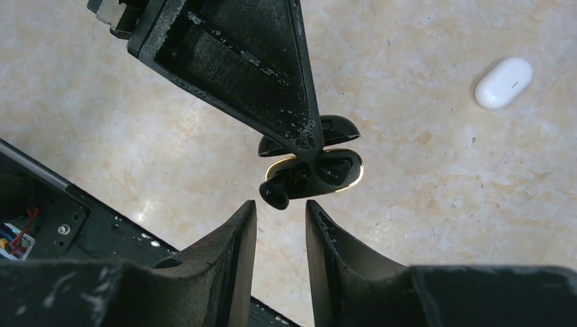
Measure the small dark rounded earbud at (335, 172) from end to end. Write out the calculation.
Actual size ~ 1.8 cm
Endpoints: (316, 172), (350, 172)
Size in pixels = 350 - 316 = 34 px
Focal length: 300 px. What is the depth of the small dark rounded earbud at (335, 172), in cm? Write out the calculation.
Distance from the camera = focal length * actual size / size in pixels = 300 * 1.8 / 34 = 15.9 cm
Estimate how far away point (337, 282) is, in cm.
6.2
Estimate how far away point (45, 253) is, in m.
0.387
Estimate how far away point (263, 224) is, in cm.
37.1
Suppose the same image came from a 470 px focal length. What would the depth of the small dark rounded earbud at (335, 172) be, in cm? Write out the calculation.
Distance from the camera = focal length * actual size / size in pixels = 470 * 1.8 / 34 = 24.9 cm
